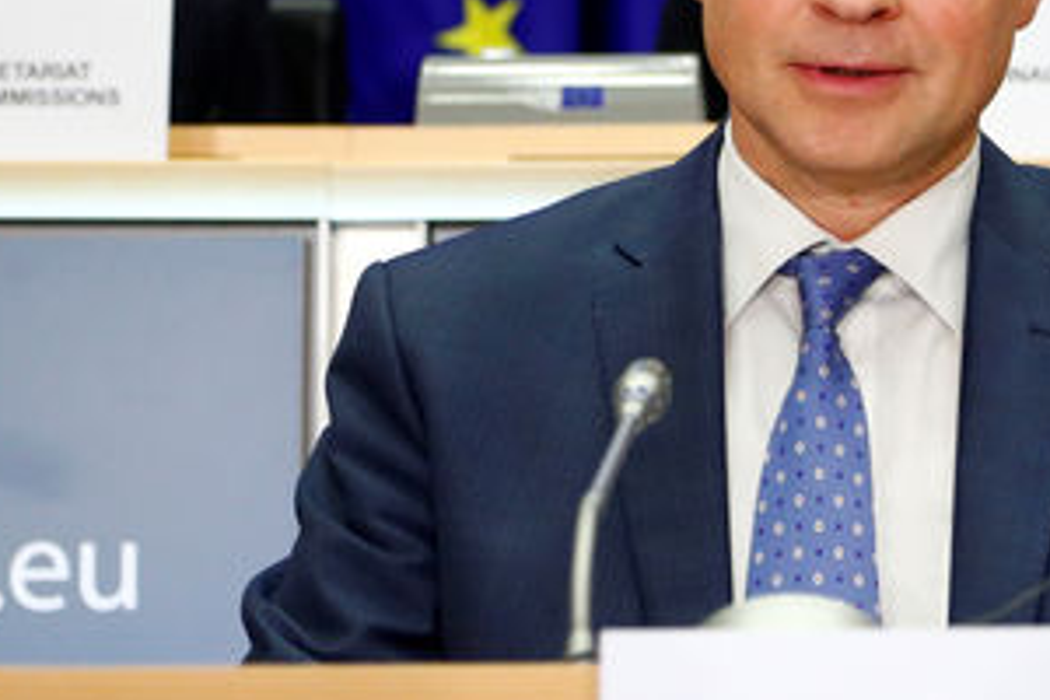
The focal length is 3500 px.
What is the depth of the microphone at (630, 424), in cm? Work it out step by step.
Opposite edges: (655, 358), (565, 653)
Real size across the view: about 15.5 cm
Size in pixels = sqrt((655 - 565)^2 + (653 - 358)^2) = 308 px
Depth = focal length * real size / size in pixels = 3500 * 15.5 / 308 = 176.1 cm
